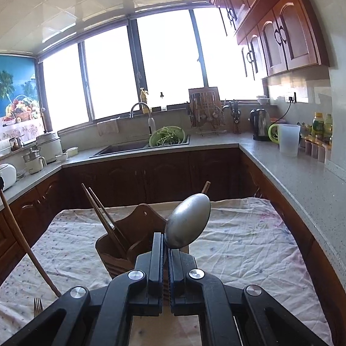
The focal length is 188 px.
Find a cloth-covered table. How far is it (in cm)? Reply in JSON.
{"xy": [243, 254], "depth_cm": 39.2}
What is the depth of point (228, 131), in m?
1.529
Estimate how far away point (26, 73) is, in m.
1.523
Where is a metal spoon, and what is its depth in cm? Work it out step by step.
Location: (189, 221)
Opposite edges: (165, 244), (209, 199)
Size in the image = √((209 - 165)² + (244 - 199)²) = 63 px
Physical size ≈ 3.5 cm
Distance = focal length · physical size / size in the image = 188 · 3.5 / 63 = 10.4 cm
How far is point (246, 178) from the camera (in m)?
1.053
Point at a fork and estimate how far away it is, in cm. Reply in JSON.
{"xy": [38, 304], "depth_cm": 29.9}
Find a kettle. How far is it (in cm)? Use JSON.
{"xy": [260, 124], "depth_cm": 112.7}
